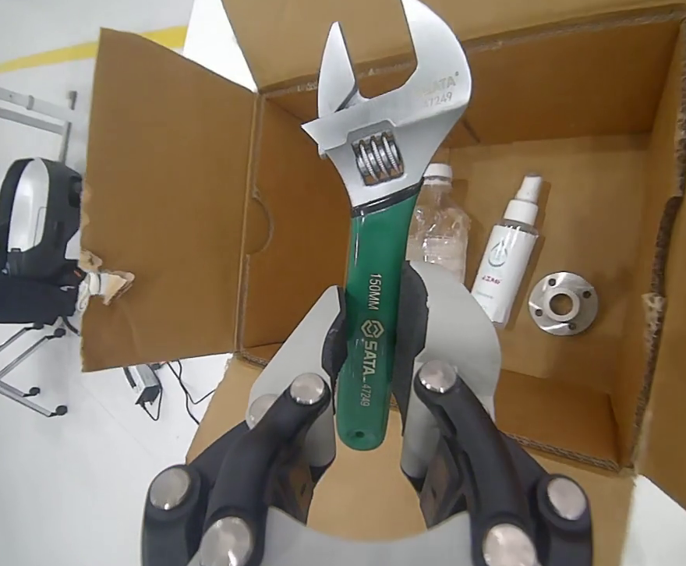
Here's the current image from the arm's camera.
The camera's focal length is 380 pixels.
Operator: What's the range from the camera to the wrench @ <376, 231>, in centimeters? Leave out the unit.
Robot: 12.0
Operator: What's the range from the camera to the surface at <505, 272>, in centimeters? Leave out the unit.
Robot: 31.6
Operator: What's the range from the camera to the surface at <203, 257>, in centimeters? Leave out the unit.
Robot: 31.7
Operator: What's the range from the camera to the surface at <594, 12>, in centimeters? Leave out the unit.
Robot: 17.1
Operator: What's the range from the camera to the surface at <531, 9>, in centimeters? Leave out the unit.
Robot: 18.6
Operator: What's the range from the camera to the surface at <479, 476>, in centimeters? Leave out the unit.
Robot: 6.6
